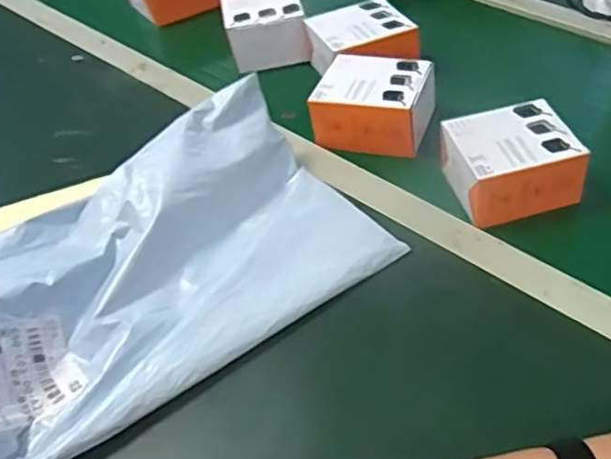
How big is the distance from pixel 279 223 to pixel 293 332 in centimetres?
11.5

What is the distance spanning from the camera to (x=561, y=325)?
0.469 m

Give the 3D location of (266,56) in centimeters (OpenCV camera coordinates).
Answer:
(-4.1, -21.7, 81.9)

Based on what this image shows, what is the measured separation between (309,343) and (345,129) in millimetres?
263

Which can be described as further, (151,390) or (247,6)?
(247,6)

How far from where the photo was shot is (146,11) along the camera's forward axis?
928 millimetres

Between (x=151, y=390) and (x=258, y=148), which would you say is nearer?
(x=151, y=390)

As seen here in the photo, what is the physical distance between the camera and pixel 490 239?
0.546 m

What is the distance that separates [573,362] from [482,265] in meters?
0.114

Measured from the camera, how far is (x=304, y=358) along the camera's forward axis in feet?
1.579

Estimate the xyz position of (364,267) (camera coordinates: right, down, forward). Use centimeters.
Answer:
(5.4, 3.3, 53.7)

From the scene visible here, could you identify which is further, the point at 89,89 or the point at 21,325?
the point at 89,89

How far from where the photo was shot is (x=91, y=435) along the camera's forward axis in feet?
1.525

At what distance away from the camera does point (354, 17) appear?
76.5 centimetres

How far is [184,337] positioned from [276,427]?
105 millimetres

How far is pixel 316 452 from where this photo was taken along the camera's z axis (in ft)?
1.401

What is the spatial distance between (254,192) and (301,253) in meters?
0.088

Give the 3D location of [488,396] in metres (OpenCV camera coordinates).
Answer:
(0.138, 0.126, 0.447)

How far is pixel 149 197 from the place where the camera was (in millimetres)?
569

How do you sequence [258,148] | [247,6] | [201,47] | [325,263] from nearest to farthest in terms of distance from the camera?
[325,263], [258,148], [247,6], [201,47]

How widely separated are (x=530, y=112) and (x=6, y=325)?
1.554 feet

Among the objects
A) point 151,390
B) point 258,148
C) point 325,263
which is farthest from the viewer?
point 258,148

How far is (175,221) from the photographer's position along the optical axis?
0.564m
